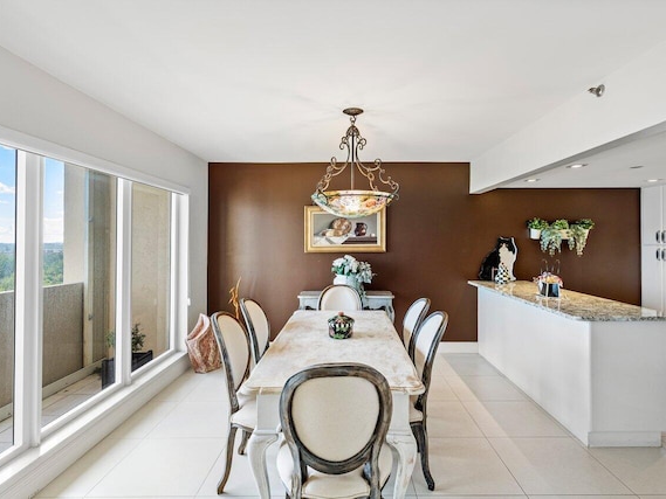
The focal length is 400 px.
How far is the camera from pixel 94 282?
10.4 ft

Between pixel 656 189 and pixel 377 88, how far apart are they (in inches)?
163

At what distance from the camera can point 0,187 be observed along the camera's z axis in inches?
87.2

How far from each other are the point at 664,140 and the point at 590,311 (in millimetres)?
1223

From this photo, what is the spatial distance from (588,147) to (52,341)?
3.79m

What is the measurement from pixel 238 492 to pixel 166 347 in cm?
248

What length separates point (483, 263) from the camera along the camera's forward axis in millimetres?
4899

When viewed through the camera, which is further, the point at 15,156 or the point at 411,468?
the point at 15,156

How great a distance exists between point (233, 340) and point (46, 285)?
1.30 metres

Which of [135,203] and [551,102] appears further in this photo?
[135,203]

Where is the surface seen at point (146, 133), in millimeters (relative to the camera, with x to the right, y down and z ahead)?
(-1662, -1035, 3531)

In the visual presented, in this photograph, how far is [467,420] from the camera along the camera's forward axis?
319 centimetres

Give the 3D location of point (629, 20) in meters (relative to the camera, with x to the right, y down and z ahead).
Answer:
(1.31, -1.01, 1.77)

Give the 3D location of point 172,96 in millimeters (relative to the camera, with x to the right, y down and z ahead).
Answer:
(-1112, -1063, 2744)

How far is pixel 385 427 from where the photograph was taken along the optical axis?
1612 mm

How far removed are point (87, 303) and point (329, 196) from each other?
2119mm

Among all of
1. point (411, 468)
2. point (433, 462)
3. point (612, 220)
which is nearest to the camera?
point (411, 468)

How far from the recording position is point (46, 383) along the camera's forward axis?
264cm

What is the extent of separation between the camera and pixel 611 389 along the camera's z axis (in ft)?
9.12

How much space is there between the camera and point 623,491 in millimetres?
2275

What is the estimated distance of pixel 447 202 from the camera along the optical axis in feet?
16.3

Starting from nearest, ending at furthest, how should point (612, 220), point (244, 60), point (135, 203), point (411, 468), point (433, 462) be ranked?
point (411, 468) < point (244, 60) < point (433, 462) < point (135, 203) < point (612, 220)

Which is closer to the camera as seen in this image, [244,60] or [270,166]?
[244,60]
